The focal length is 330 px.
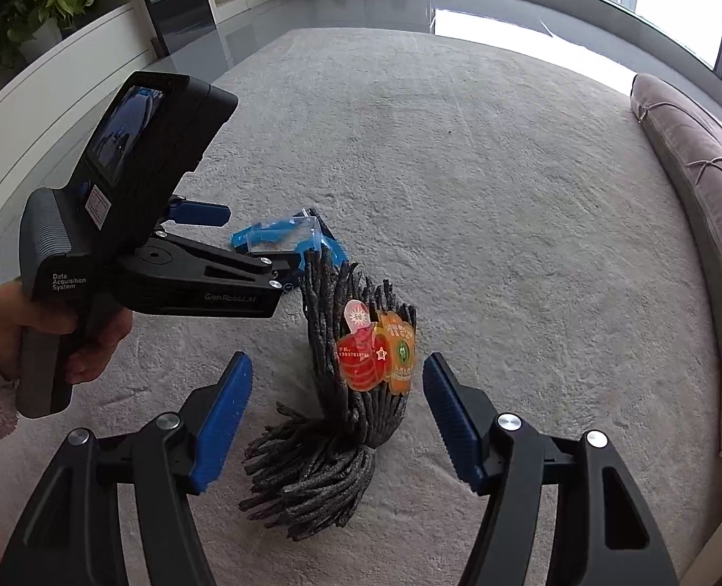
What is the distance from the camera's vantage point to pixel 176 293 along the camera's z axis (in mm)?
118

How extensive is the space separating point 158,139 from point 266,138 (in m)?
0.279

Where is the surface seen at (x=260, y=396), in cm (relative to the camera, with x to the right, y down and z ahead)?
(-6.4, 6.9, 19.9)

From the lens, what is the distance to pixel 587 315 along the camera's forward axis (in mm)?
213

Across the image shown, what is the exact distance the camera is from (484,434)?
3.08 inches

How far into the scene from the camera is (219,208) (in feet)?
0.778

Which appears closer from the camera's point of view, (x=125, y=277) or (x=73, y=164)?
(x=125, y=277)

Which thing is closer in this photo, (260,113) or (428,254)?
(428,254)

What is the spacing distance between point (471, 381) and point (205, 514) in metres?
0.195

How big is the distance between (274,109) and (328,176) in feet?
0.574

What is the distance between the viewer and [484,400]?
9.2 cm

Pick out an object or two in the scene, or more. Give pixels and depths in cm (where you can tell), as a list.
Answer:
- pack (284,238): 25.3 cm
- potted plant (41,16)
- long pink cushion (695,190)

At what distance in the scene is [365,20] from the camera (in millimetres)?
640

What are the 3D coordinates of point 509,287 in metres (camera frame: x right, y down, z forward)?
(0.113, -0.003, 0.230)

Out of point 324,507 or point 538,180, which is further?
point 538,180

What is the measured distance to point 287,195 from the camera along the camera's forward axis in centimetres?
28.7

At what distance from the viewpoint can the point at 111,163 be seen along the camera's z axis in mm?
92

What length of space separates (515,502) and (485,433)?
27 millimetres
